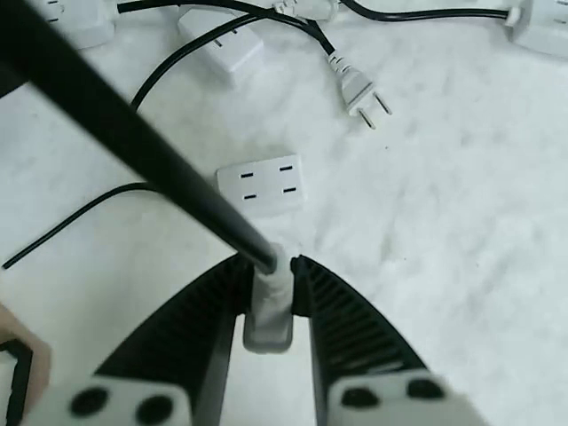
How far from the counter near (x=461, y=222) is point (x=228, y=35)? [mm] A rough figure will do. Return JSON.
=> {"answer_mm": 173}
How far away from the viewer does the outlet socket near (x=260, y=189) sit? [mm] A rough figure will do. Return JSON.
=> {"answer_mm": 236}
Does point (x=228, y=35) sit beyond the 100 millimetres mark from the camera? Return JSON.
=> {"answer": true}
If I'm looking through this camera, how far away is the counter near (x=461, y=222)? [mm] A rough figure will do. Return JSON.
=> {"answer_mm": 235}
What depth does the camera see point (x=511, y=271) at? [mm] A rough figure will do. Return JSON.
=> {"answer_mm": 230}
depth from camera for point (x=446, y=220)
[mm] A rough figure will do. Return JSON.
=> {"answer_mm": 235}
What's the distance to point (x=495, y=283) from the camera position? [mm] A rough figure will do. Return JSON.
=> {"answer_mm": 229}
